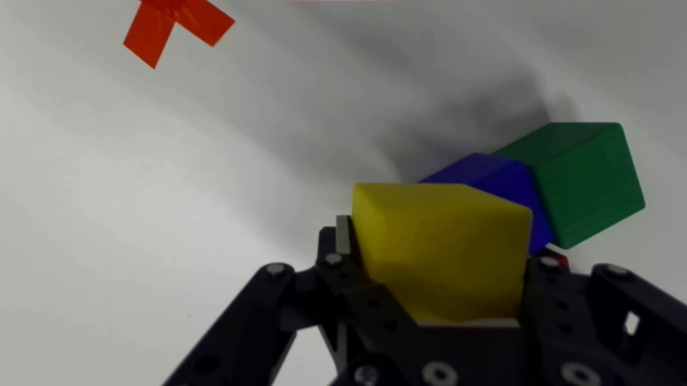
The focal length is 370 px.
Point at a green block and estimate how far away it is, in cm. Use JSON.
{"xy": [576, 156], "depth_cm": 17.9}
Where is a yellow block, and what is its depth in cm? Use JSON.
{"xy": [442, 234], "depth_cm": 11.5}
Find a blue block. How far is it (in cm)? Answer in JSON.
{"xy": [495, 175], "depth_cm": 17.8}
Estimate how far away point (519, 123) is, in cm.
22.6
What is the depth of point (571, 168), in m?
0.180
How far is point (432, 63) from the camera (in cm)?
21.3
